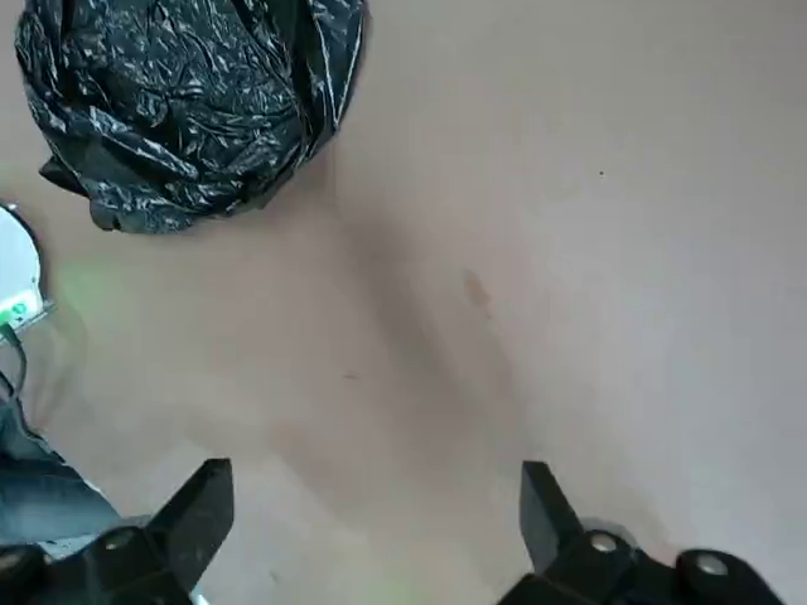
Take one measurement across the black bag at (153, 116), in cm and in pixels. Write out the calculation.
True size: about 31.8 cm
Opposite edges: (34, 116), (343, 116)
Size in the image = 343 - 34 = 309 px
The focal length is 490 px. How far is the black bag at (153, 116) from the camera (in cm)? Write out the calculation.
Depth = focal length * true size / size in the image = 490 * 31.8 / 309 = 50.4 cm
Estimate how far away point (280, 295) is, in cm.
62.8
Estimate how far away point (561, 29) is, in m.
0.477
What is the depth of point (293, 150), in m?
0.466
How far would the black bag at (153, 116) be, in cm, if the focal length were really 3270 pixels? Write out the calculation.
Depth = focal length * true size / size in the image = 3270 * 31.8 / 309 = 336.5 cm
